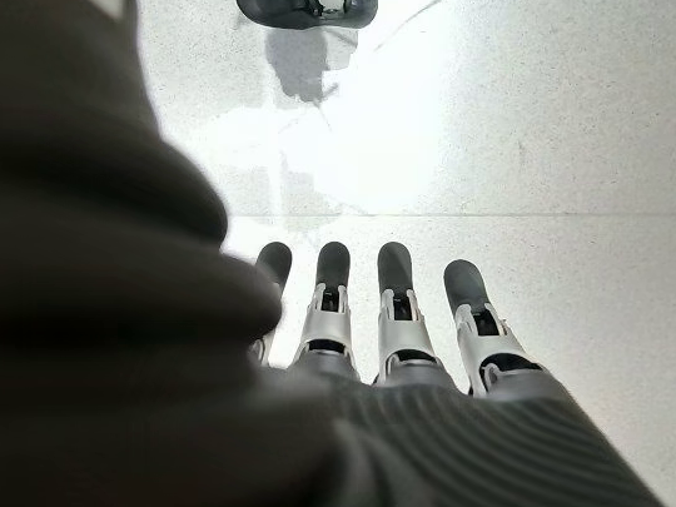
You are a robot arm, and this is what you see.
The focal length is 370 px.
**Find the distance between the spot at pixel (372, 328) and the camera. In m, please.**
0.638 m

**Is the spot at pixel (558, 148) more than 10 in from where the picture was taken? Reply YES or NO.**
YES

